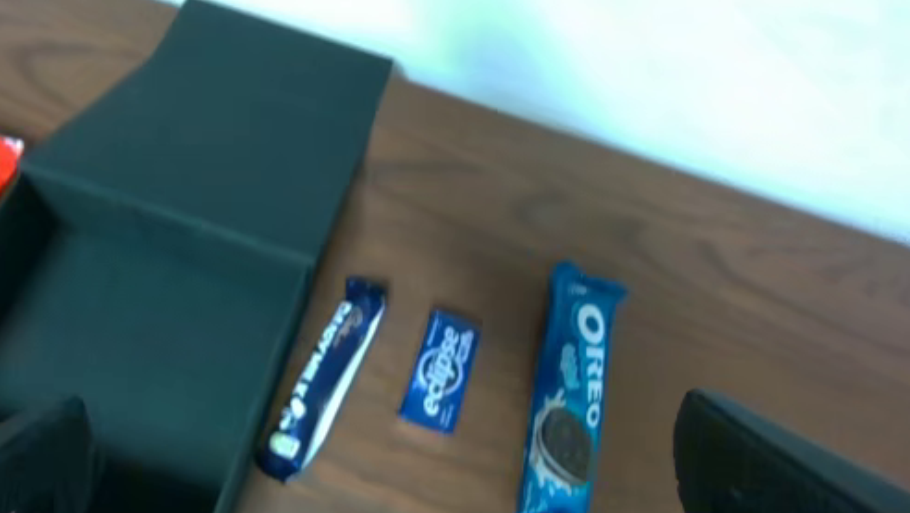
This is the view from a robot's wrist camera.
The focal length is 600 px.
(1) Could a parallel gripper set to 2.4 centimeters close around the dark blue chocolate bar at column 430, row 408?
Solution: No
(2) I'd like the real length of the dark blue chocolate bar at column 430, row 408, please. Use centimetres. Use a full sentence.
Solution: The object referred to as the dark blue chocolate bar at column 430, row 408 is roughly 7.9 centimeters long.
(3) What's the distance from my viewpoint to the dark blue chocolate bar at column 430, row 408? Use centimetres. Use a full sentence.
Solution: The z-distance from the camera to the dark blue chocolate bar at column 430, row 408 is 41.0 centimeters.
